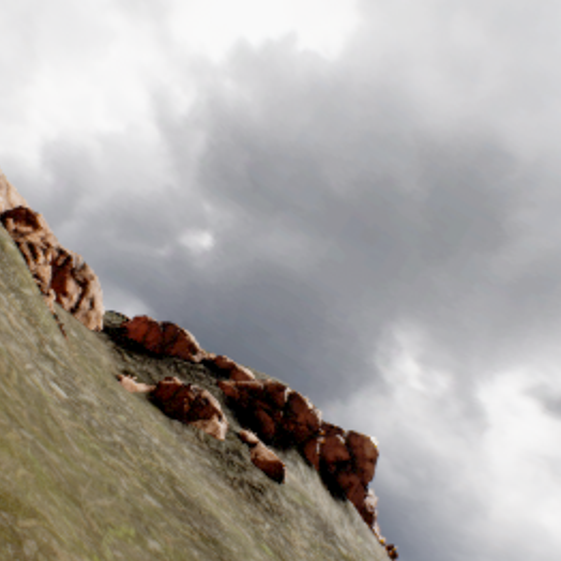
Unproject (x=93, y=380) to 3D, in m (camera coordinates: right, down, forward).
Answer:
(-12.12, 6.50, 42.96)

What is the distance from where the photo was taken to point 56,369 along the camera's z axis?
3698 cm

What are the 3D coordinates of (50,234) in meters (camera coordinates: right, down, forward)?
(-20.07, -3.81, 58.47)

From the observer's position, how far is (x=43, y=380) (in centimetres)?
3291

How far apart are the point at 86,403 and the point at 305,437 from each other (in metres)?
29.1

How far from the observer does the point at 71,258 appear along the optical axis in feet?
191

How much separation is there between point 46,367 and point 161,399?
1740cm

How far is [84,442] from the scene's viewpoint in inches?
1189

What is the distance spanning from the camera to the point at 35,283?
150 ft

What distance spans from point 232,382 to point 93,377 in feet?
63.1

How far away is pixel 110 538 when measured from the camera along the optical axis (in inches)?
899

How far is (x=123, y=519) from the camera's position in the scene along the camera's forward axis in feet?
83.4

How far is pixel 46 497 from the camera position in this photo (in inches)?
818

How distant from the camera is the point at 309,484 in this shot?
187ft

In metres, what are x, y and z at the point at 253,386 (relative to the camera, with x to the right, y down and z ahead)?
(-2.57, 9.62, 60.51)

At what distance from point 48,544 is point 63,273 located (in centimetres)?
4164
